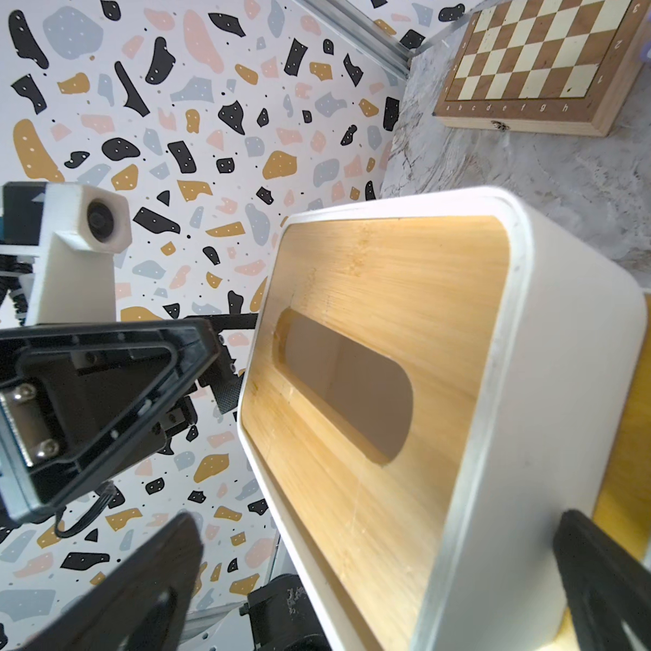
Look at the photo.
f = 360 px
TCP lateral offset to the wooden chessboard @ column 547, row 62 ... 15.9 centimetres right
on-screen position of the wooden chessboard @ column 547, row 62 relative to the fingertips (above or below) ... above
